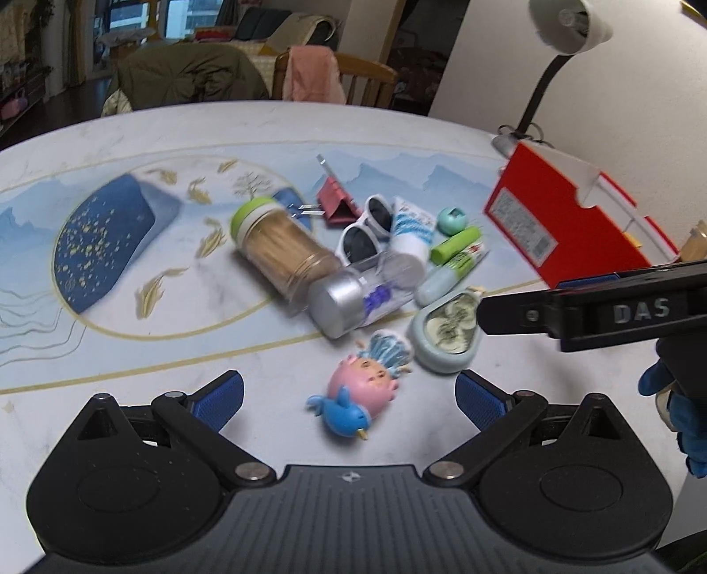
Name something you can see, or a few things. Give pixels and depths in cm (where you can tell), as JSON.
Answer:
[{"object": "desk lamp", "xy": [557, 53]}, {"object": "toothpick jar", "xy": [283, 247], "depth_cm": 21.3}]

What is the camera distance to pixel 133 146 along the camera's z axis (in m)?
0.333

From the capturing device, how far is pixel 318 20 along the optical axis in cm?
148.7

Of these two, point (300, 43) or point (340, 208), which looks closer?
point (340, 208)

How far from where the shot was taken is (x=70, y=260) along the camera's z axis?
20.4 cm

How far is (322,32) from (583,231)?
2.042m

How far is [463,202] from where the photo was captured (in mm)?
403

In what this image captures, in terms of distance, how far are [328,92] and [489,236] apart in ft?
3.126

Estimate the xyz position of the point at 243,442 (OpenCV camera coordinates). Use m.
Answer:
(-0.059, 0.081, 0.163)

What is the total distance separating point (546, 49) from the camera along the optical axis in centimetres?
65.0

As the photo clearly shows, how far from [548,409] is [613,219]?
0.563 meters

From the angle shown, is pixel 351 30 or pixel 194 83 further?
pixel 351 30

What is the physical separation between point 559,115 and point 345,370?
0.974 metres

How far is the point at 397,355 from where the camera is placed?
0.198 meters

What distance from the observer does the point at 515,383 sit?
0.232 meters

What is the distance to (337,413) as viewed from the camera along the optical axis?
162 millimetres

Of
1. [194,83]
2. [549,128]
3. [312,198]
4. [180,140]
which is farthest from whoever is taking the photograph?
[194,83]

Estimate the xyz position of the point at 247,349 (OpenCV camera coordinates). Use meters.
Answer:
(-0.065, 0.035, 0.201)
